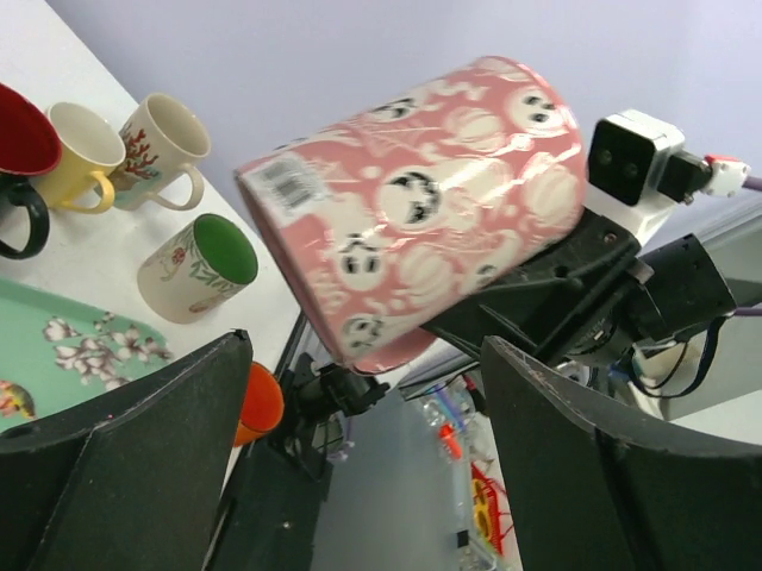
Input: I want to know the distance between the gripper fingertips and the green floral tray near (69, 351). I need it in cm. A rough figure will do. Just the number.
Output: 44
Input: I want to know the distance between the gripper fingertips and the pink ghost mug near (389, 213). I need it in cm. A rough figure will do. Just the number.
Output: 4
